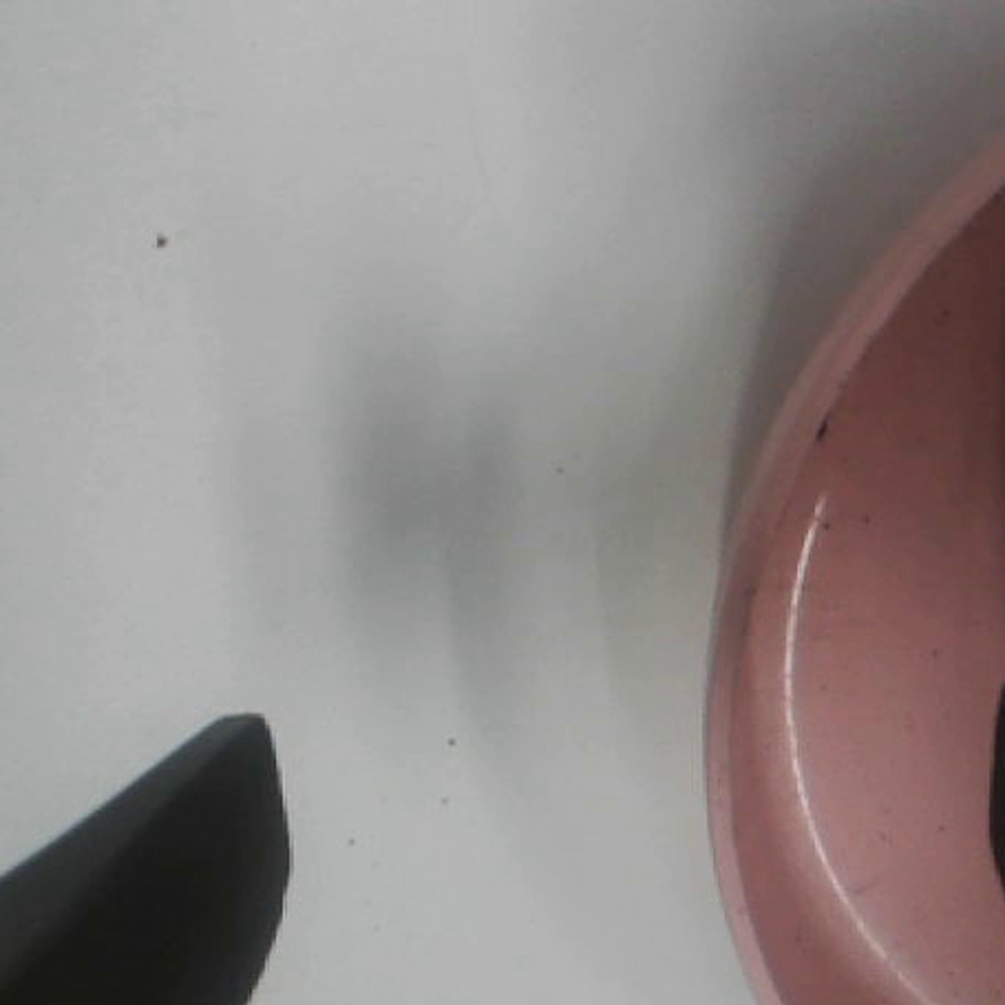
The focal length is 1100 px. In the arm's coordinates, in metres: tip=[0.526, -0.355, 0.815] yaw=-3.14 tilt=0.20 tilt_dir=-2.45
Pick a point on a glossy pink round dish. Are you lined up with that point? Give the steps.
Glossy pink round dish: pixel (950, 489)
Going straight down, the gripper lands at: (555, 603)
Offset right in the picture ≈ 0.058 m
Offset up in the picture ≈ 0.020 m
Picture right, in the arm's axes = (cos(yaw), sin(yaw)) = (cos(-3.14), sin(-3.14)) = (-1.000, -0.002)
Picture up, in the arm's axes = (-sin(yaw), cos(yaw)) = (0.002, -1.000)
Move = offset right × picture right + offset up × picture up = 0.058 × (-1.000, -0.002) + 0.020 × (0.002, -1.000) = (-0.058, -0.020) m
Target = tip + move = (0.526, -0.355) + (-0.058, -0.020) = (0.468, -0.375) m
Distance to move = √((-0.058)² + (-0.020)²) = 0.061 m
Lined up (within 0.02 m)? 0.061 ≥ 0.02, so no
